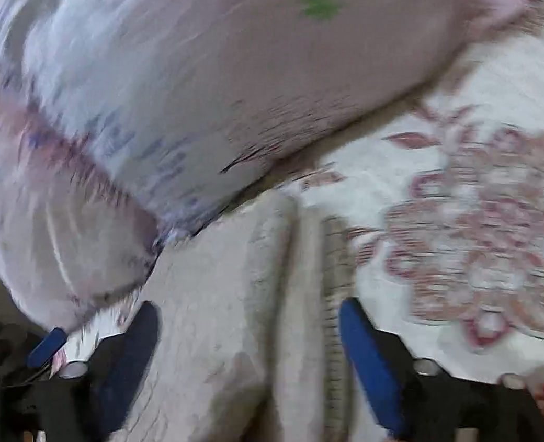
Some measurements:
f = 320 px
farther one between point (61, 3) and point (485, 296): point (61, 3)
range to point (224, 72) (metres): 0.20
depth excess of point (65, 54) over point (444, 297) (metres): 0.07
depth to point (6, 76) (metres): 0.25
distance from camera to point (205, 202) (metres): 0.33
